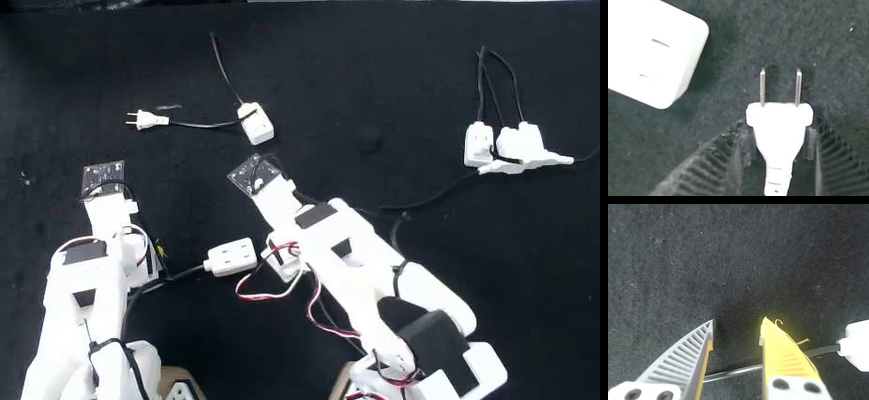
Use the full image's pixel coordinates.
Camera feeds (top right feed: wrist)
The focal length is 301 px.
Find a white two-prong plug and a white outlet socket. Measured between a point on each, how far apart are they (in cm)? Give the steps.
White two-prong plug: pixel (777, 130), depth ~ 11.3 cm
White outlet socket: pixel (634, 65), depth ~ 9.4 cm
Difference in the image plane ~ 4.9 cm
Depth difference = 11.3 - 9.4 = 1.9 cm
Distance = sqrt(difference in the image plane**2 + depth difference**2) = sqrt(4.9**2 + 1.9**2) = 5.3 cm
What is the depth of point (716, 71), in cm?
11.3
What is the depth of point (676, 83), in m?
0.097
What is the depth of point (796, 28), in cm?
10.7
